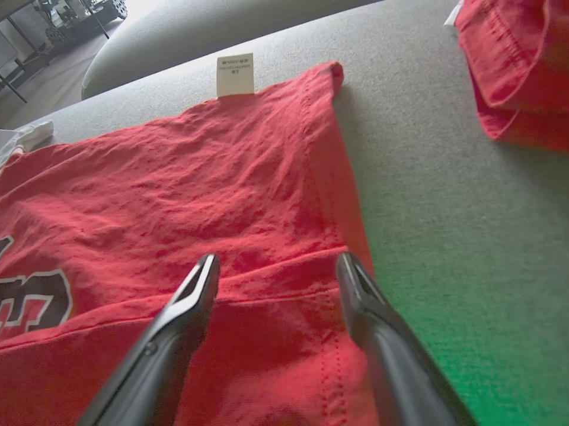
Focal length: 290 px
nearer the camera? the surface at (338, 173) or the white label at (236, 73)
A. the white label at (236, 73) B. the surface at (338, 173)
B
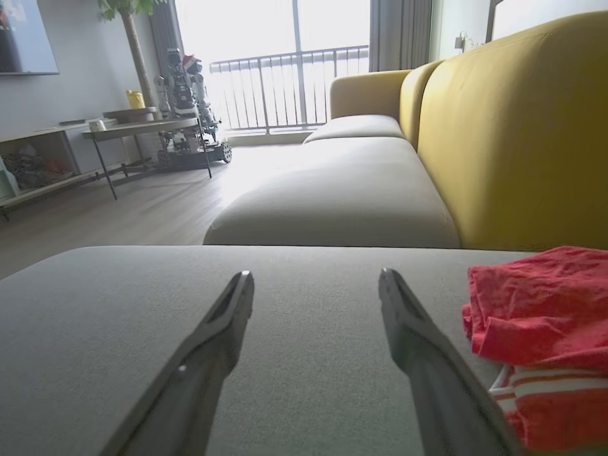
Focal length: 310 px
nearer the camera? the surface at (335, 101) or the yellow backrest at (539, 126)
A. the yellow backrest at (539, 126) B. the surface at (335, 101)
A
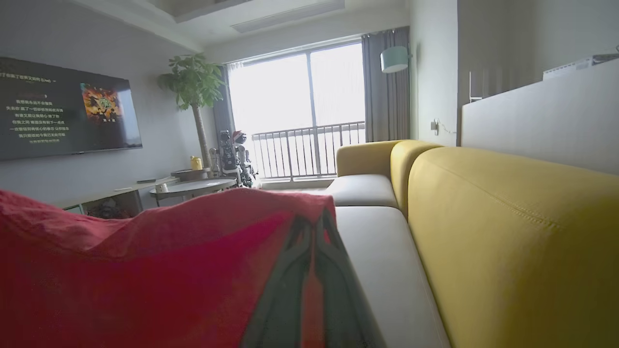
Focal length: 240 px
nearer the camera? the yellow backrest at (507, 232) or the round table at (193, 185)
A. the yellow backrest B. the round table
A
